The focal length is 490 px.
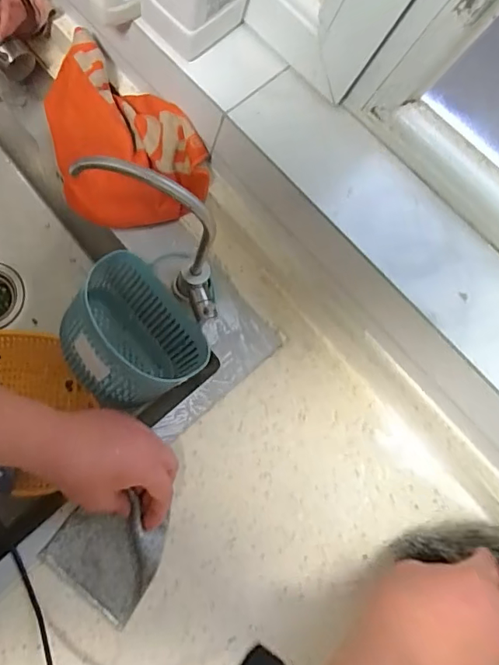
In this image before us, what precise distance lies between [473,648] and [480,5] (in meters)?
0.476

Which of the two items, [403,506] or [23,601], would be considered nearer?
[23,601]

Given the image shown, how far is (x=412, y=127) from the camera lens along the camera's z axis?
1.495 feet

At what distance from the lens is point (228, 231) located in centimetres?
56.1

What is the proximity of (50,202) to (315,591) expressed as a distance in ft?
2.050

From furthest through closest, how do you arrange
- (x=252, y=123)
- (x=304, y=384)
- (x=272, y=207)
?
(x=304, y=384)
(x=272, y=207)
(x=252, y=123)

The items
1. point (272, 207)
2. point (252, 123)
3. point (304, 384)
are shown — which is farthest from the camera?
point (304, 384)

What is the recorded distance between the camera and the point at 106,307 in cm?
60.0

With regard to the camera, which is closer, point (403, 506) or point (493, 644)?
point (493, 644)

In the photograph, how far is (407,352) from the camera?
1.831 ft

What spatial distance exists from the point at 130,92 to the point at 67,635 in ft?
1.856

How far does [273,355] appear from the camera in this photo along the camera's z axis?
575 mm

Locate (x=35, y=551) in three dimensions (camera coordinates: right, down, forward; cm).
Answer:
(-21.3, 20.3, 48.7)

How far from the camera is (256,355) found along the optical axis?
1.872 ft

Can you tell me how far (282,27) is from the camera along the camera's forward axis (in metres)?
0.458

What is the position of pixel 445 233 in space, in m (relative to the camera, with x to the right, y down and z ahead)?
(0.167, -0.098, 0.477)

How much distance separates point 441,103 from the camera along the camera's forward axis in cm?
43.7

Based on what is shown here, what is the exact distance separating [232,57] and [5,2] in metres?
0.271

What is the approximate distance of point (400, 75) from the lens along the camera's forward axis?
41.2 centimetres

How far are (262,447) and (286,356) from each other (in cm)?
9.9

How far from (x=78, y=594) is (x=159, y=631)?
0.265 ft

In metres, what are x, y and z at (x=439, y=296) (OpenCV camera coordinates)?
(0.153, -0.041, 0.468)

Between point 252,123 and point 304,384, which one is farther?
point 304,384
